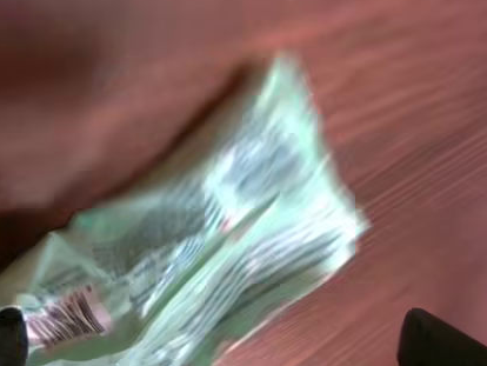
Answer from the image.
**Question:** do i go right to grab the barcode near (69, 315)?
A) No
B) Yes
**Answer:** A

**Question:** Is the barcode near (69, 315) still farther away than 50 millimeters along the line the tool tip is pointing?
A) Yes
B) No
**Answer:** B

